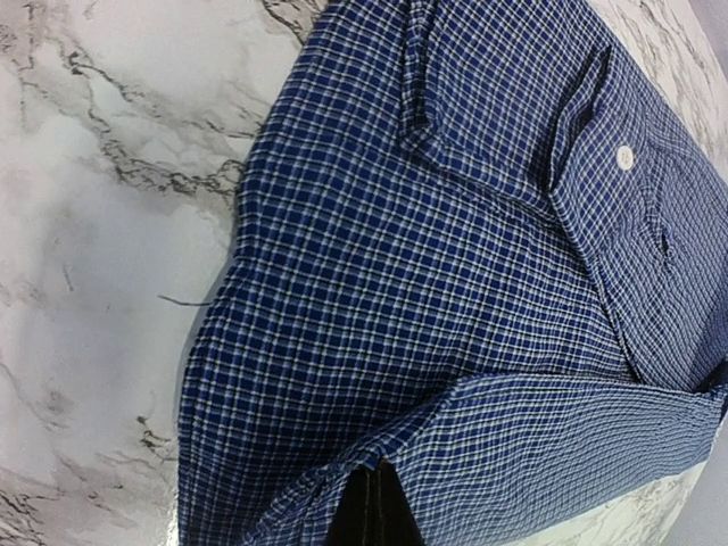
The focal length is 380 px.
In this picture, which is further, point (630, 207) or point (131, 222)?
point (630, 207)

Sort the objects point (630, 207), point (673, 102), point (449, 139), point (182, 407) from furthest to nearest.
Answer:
point (673, 102) > point (630, 207) > point (449, 139) > point (182, 407)

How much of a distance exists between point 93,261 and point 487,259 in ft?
0.485

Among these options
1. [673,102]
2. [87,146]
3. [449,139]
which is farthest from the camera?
[673,102]

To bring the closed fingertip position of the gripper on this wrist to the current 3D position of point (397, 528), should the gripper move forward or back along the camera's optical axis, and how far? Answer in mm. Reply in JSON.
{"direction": "back", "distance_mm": 30}

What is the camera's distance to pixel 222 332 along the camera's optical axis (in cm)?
11.8

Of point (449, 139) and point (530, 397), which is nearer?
point (449, 139)

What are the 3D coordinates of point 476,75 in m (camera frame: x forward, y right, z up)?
(0.138, 0.043, 0.084)

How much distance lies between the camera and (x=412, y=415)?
0.476 ft

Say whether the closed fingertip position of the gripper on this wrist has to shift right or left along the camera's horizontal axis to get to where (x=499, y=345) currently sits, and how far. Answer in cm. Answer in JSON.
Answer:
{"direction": "right", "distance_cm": 5.6}

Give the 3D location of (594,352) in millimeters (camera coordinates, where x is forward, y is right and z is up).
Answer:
(196, 130, -42)

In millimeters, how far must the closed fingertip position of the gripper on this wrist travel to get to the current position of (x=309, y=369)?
50

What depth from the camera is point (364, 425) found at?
144 millimetres

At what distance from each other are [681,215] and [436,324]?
0.702ft

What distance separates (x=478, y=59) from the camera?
0.447 feet

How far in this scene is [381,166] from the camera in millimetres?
130

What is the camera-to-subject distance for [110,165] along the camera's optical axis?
99 mm

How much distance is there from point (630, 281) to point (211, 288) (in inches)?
8.55

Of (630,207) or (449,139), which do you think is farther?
(630,207)

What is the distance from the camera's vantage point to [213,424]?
0.395 feet

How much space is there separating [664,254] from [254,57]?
0.258 metres

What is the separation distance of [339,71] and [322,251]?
0.064 m

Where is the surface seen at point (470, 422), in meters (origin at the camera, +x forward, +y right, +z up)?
(0.156, 0.043, -0.062)

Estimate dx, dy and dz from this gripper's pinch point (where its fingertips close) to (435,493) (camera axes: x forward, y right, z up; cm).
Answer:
(6.5, 2.9, -4.5)

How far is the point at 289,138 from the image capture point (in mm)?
118

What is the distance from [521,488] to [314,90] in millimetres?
217

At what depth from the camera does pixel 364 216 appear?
5.10 inches
